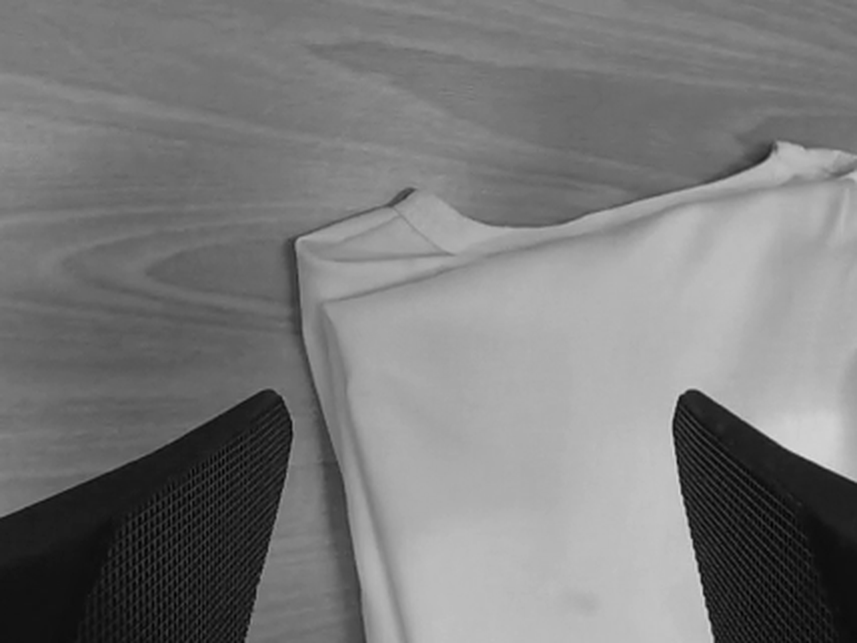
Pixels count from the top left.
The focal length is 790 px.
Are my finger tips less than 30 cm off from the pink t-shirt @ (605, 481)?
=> yes
